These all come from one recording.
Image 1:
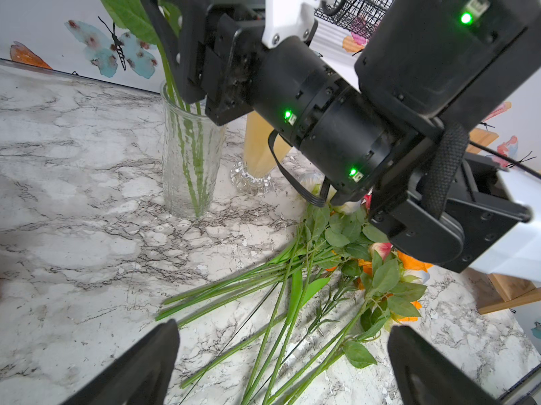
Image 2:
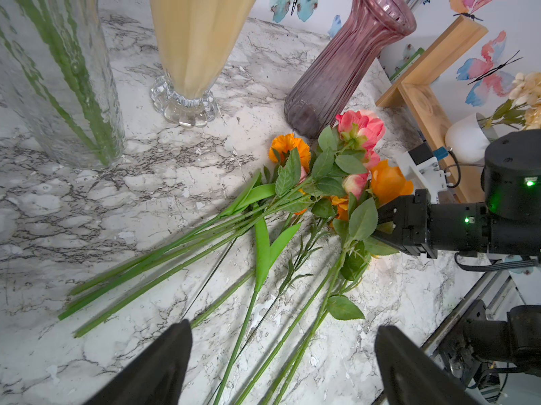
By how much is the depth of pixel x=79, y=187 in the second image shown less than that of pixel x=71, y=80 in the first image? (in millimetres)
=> 205mm
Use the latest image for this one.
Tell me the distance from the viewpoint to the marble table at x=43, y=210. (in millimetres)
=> About 246mm
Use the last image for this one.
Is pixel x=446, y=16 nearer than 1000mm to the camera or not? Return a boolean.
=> True
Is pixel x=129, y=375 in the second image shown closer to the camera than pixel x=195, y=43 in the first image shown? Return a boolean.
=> True
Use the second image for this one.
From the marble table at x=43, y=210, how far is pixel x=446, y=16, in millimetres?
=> About 926mm
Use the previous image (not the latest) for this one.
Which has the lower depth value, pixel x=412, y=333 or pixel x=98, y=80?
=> Pixel x=412, y=333
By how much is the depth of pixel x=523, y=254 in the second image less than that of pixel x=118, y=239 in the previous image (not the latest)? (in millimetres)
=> 144mm
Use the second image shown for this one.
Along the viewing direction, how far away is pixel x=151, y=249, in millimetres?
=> About 271mm
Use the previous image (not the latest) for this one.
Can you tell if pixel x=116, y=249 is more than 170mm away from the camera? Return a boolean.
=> True
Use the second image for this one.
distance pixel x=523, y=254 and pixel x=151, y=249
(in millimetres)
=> About 383mm
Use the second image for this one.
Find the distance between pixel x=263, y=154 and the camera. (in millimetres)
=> About 393mm
